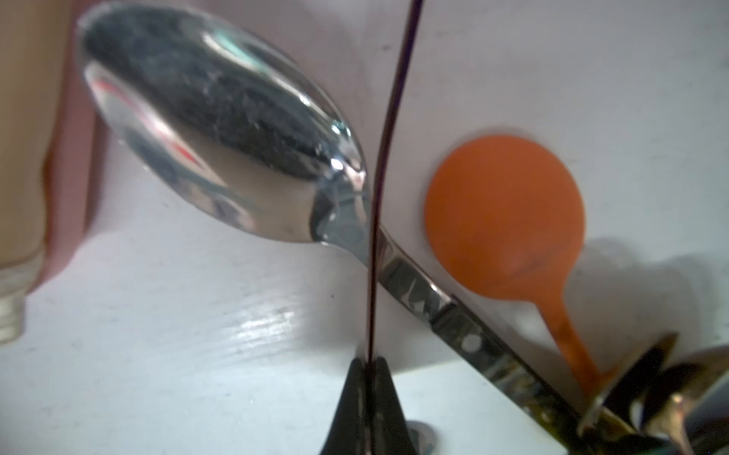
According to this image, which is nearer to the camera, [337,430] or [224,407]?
[337,430]

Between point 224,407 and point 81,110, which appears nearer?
point 81,110

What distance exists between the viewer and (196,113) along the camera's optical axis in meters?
0.056

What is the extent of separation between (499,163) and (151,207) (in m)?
0.100

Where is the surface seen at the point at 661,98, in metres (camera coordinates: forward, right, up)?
(0.068, 0.079, 0.032)

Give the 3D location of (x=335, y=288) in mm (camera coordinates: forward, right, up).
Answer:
(86, -9, -20)

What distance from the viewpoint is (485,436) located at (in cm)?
10.5

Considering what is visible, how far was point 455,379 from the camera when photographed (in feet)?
0.319

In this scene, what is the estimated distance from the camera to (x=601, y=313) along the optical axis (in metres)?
0.088

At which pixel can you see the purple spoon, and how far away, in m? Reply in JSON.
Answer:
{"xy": [372, 295], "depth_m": 0.087}

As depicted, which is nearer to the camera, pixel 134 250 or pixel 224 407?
pixel 134 250

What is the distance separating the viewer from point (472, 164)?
0.237 ft

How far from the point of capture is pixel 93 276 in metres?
0.080

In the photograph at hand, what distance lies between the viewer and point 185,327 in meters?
0.088

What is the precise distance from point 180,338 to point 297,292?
0.045 m

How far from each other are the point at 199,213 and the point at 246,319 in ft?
0.120

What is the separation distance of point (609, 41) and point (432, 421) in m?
0.128

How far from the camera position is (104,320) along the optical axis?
0.086m
